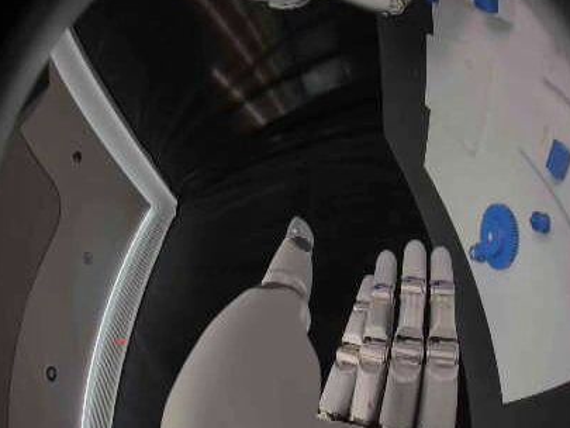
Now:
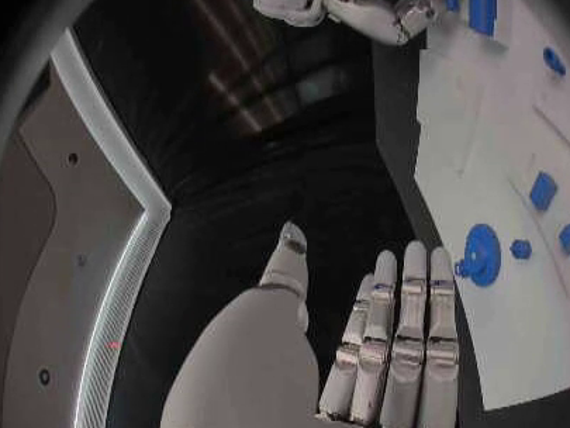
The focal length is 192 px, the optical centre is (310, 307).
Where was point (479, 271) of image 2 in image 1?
[495, 252]
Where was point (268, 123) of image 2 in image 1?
[272, 116]
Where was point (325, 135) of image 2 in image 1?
[331, 128]
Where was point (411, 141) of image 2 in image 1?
[421, 127]
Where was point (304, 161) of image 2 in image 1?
[310, 154]
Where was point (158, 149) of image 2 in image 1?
[163, 146]
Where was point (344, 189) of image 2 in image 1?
[351, 181]
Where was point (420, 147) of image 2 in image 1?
[430, 132]
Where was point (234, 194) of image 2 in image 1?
[240, 189]
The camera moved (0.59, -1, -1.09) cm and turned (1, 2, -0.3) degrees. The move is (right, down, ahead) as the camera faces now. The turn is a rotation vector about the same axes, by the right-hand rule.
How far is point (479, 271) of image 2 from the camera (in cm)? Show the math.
In image 1: (495, 252)
Lens distortion: too large to triangulate
Depth ~ 16.0 cm
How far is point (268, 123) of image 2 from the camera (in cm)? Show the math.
In image 1: (272, 116)
Lens distortion: too large to triangulate
Depth ~ 101.7 cm
